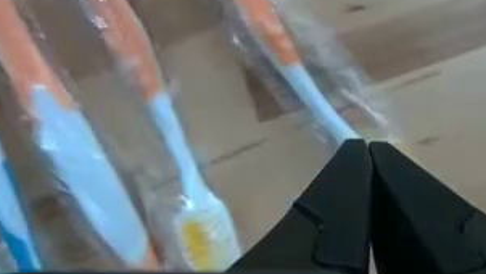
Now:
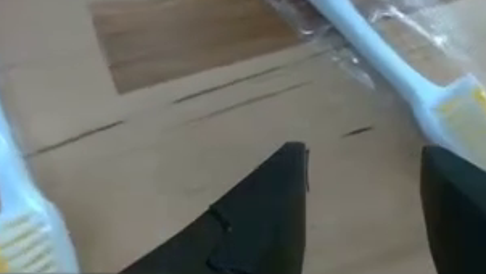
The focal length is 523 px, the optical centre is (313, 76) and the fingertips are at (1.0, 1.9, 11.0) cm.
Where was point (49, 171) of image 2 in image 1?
[217, 177]
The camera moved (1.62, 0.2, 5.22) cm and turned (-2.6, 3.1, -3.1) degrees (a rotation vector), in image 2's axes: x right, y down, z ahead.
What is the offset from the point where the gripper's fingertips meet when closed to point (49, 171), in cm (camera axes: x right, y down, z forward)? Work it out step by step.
Match in image 1: (217, 177)
Lens distortion: small
Without the rotation = (217, 177) rotated by (2.6, -3.1, 3.1) degrees = (184, 148)
Disparity in x = 184 − 49 = 135 px
Pixels from centre = 184 − 313 = -129 px
Depth = (focal length × move right − pixels from centre × move ahead) ÷ disparity = (523 × 1.62 − (-129) × 5.22) ÷ 135 = (847.26 − (-673.38)) ÷ 135 = 1520.64 ÷ 135 = 11.3 cm
Right of the camera = (x − centre x) × depth ÷ focal length = (49 − 313) × 11.3 ÷ 523 = -5.7 cm
Down from the camera = (y − centre y) × depth ÷ focal length = (171 − 76) × 11.3 ÷ 523 = 2.1 cm
From the fingertips = (right, down, depth) − fingertips = (-5.7, 2.1, 11.3) − (1.0, 1.9, 11.0) = (-6.7, 0.2, 0.3) cm
Is that point where the fingertips would close? no
